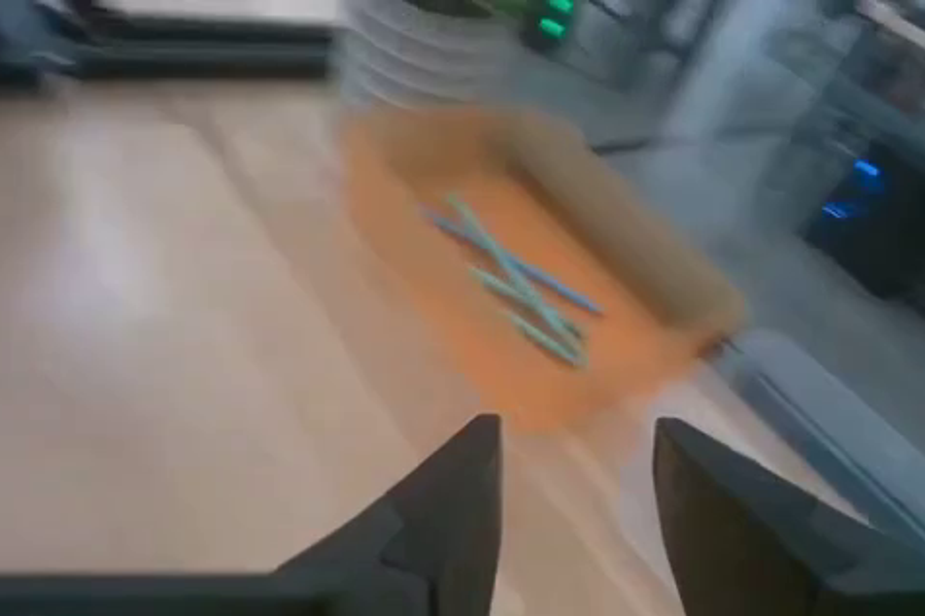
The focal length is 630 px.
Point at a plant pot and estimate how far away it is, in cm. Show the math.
Location: (424, 59)
Endpoints: (341, 53), (510, 53)
Size in the image = 510 − 341 = 169 px
True size ≈ 13.6 cm
Distance = focal length × true size ÷ size in the image = 630 × 13.6 ÷ 169 = 50.7 cm
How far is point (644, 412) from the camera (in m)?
0.427
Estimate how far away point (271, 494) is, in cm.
29.9
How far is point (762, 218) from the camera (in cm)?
281.0
